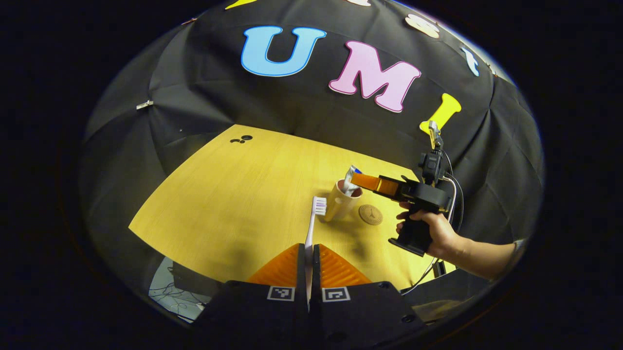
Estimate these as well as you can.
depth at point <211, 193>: 15 inches
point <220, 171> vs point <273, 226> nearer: point <273, 226>
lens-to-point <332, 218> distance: 16 inches
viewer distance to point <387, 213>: 19 inches
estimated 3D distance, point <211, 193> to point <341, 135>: 25 inches
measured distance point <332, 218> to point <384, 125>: 22 inches
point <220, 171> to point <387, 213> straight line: 23 inches
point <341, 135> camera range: 29 inches
